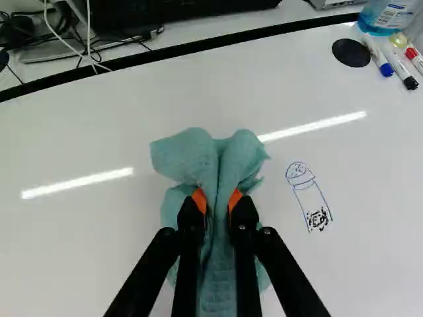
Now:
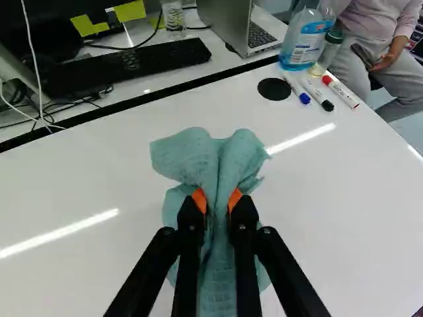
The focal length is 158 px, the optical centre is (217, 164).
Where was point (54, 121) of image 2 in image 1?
[101, 60]
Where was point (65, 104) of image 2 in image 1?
[113, 41]
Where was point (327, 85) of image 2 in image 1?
[410, 60]
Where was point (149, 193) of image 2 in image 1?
hidden
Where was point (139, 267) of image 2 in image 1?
on the gripper
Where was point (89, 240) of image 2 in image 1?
[145, 190]
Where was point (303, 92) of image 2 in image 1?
[386, 63]
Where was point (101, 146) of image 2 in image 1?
[153, 94]
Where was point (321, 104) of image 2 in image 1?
[403, 80]
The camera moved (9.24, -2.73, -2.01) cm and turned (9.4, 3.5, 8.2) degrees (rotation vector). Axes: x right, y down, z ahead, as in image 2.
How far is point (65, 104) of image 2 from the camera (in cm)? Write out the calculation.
Match in image 1: (113, 41)
Lens distortion: small
Corrected for the turn = (113, 41) rotated by (-9.4, -3.5, -8.2) degrees = (96, 89)
Disparity in x = 96 - 65 = 31 px
Pixels from centre = 96 - 217 = -121 px
Depth = (focal length · move right - pixels from centre · move ahead) / disparity = (158 · 9.24 - (-121) · (-2.01)) / 31 = (1459.92 - 243.21) / 31 = 1216.71 / 31 = 39.2 cm
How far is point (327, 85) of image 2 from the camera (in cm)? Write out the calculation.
Match in image 1: (410, 60)
Lens distortion: too large to triangulate
Depth by eye ≈ 43.3 cm
